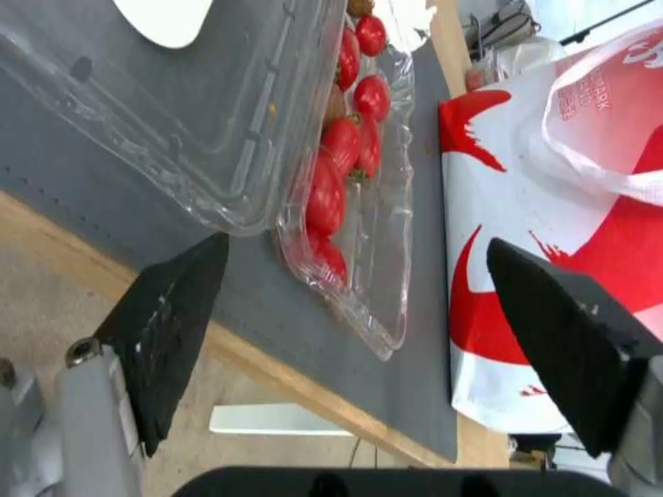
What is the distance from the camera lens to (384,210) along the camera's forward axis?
9.15 inches

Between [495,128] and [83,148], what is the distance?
379 mm

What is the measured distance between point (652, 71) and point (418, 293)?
0.756 ft

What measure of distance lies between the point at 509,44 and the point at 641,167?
7.334ft

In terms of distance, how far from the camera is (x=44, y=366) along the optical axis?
0.658 m

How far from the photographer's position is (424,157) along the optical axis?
0.362 meters

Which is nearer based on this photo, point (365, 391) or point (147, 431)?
point (147, 431)

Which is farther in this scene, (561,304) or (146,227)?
(146,227)

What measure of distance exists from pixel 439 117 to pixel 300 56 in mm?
299

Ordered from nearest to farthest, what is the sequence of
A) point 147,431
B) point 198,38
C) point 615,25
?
point 147,431 → point 198,38 → point 615,25

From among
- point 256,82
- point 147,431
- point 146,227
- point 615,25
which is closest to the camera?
point 147,431

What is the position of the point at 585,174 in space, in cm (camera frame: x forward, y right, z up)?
(25.3, 19.5, 4.4)

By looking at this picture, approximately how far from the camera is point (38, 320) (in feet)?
2.154

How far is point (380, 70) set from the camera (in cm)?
28.2

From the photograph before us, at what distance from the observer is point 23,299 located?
2.109 feet

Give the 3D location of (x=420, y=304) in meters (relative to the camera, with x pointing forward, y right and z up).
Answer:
(0.304, 0.083, -0.036)

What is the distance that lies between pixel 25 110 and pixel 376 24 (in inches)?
8.20

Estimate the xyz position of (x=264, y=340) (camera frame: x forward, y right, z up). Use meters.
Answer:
(0.147, -0.028, -0.029)

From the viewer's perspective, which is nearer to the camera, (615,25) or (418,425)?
(418,425)

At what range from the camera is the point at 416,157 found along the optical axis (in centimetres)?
33.7

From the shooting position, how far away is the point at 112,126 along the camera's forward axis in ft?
0.344

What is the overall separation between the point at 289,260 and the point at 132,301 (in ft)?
0.231

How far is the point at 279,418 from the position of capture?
2.671ft
